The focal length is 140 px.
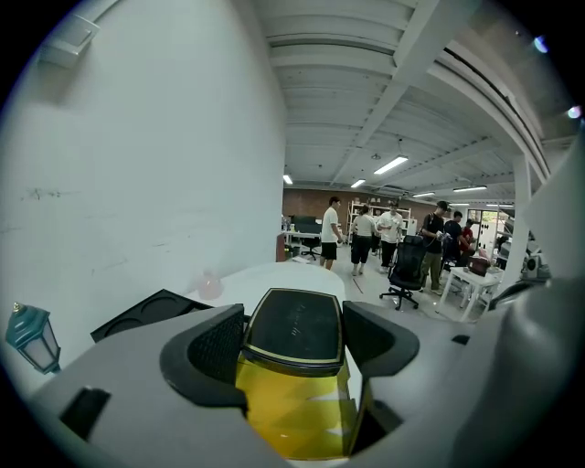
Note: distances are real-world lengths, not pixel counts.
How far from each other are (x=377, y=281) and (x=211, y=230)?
3.12 meters

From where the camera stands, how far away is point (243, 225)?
31.76 inches

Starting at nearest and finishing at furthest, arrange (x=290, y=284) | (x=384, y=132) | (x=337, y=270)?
(x=290, y=284) < (x=384, y=132) < (x=337, y=270)

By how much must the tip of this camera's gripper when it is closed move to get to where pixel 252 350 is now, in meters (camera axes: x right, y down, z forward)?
(-0.034, 0.025, -0.035)

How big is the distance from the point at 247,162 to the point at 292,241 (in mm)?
3623

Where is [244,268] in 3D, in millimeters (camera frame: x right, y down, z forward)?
(-303, 211, 846)

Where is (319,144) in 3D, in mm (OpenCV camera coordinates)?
(603, -1980, 2656)

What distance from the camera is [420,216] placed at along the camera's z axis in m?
4.55

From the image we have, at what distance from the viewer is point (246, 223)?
84.3 centimetres

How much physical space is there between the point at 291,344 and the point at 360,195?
556.1 centimetres

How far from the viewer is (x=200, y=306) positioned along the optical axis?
23.9 centimetres

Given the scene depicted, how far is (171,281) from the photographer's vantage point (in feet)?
1.05

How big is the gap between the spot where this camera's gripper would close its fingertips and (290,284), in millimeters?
417

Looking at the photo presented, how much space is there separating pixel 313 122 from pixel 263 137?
64.91 inches

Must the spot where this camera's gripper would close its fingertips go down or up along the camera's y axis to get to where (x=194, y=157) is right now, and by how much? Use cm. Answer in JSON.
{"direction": "up", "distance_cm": 31.4}

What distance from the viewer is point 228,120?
0.49 meters

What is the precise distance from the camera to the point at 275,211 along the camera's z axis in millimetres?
1612

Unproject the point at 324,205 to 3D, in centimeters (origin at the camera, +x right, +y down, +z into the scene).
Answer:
(119.7, -109.6, 482.7)

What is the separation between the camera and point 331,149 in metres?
2.91

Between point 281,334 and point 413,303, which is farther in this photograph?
point 413,303

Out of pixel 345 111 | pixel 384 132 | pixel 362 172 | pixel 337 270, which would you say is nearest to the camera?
pixel 345 111

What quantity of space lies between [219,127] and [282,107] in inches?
60.92

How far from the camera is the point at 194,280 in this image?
1.369 feet

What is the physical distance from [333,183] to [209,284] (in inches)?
199.30

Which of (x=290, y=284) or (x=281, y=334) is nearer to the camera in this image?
(x=281, y=334)

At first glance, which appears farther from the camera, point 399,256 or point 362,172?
point 362,172

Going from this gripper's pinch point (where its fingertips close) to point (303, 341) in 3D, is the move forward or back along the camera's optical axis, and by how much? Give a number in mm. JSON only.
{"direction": "back", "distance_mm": 28}
